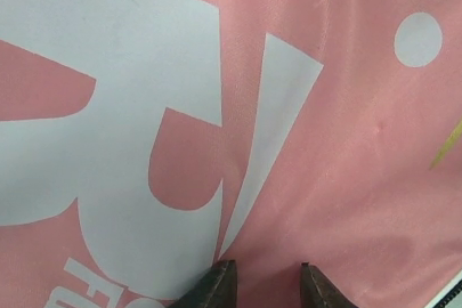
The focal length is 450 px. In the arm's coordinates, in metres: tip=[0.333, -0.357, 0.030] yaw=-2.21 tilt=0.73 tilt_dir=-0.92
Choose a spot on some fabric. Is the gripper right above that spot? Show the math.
Fabric: at (142, 112)
Spot straight below the gripper: (267, 273)
Offset right in the picture: about -0.039 m
Offset up in the picture: about 0.052 m
Picture right, in the arm's axes = (cos(yaw), sin(yaw)) = (cos(-2.21), sin(-2.21)) = (-0.597, -0.803)
Picture up, in the arm's axes = (-sin(yaw), cos(yaw)) = (0.803, -0.597)
Move = offset right * picture right + offset up * picture up = -0.039 * (-0.597, -0.803) + 0.052 * (0.803, -0.597) = (0.065, 0.000) m
Target = tip + move = (0.333, -0.357) + (0.065, 0.000) = (0.398, -0.357) m
Distance to move = sqrt(0.065^2 + 0.000^2) = 0.065 m
Lined up (within 0.02 m)? 0.065 >= 0.02, so no
